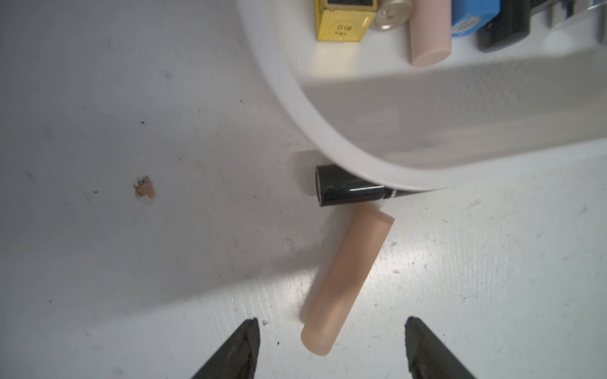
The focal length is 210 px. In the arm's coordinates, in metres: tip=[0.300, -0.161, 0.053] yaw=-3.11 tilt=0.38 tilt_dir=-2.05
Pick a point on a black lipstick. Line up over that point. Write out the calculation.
Black lipstick: at (348, 190)
Going straight down, the gripper lands at: (309, 278)
Error right in the picture ≈ 0.018 m
Error up in the picture ≈ 0.054 m
Picture right, in the arm's axes = (cos(yaw), sin(yaw)) = (cos(-3.11), sin(-3.11)) = (-1.000, -0.032)
Picture up, in the arm's axes = (-sin(yaw), cos(yaw)) = (0.032, -1.000)
Move = error right × picture right + error up × picture up = 0.018 × (-1.000, -0.032) + 0.054 × (0.032, -1.000) = (-0.016, -0.055) m
New position = tip + move = (0.300, -0.161) + (-0.016, -0.055) = (0.284, -0.216) m
Distance to move = √((-0.016)² + (-0.055)²) = 0.057 m
Already lined up (within 0.02 m)? 0.057 ≥ 0.02, so no
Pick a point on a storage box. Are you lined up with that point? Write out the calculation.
Storage box: at (427, 131)
Going straight down, the gripper lands at: (309, 278)
Error right in the picture ≈ 0.073 m
Error up in the picture ≈ 0.086 m
Picture right, in the arm's axes = (cos(yaw), sin(yaw)) = (cos(-3.11), sin(-3.11)) = (-1.000, -0.032)
Picture up, in the arm's axes = (-sin(yaw), cos(yaw)) = (0.032, -1.000)
Move = error right × picture right + error up × picture up = 0.073 × (-1.000, -0.032) + 0.086 × (0.032, -1.000) = (-0.070, -0.088) m
New position = tip + move = (0.300, -0.161) + (-0.070, -0.088) = (0.230, -0.249) m
Distance to move = √((-0.070)² + (-0.088)²) = 0.112 m
Lined up (within 0.02 m)? 0.112 ≥ 0.02, so no
